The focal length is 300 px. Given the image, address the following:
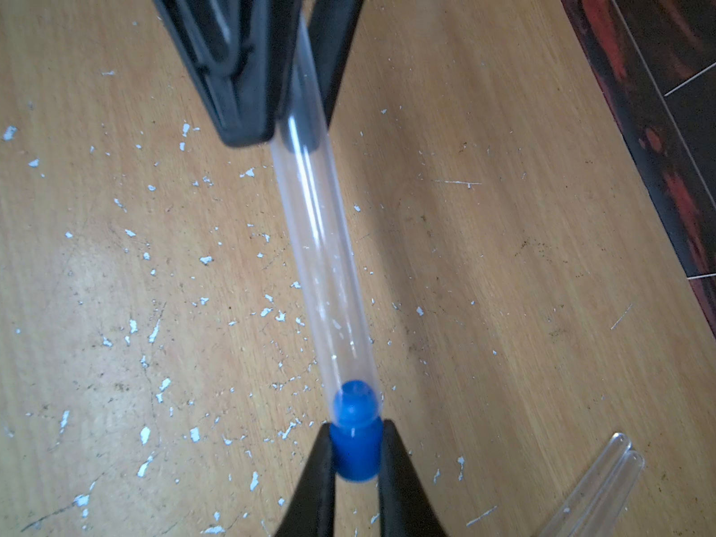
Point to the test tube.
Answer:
(318, 242)

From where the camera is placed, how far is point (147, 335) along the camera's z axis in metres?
0.20

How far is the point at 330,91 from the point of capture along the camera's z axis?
74 mm

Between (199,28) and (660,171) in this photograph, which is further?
(660,171)

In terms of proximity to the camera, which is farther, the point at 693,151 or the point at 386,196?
the point at 693,151

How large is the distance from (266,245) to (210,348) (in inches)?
3.26

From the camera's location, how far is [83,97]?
0.728ft

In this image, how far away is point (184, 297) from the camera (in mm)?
214

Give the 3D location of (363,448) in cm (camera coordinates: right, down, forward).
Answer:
(0.1, 4.6, 8.3)

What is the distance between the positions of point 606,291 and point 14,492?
51.8 cm

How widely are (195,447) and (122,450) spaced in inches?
1.65

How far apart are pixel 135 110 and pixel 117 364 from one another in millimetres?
181

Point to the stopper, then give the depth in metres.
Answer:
[354, 453], 0.083 metres

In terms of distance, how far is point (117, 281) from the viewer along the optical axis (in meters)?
0.20

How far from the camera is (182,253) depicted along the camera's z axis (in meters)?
0.22

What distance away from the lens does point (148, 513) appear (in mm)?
182

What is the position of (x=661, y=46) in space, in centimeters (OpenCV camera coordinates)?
(38.9, -26.6, 39.4)

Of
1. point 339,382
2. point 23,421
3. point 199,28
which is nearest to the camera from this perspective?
point 199,28

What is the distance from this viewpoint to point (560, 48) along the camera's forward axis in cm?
43.2
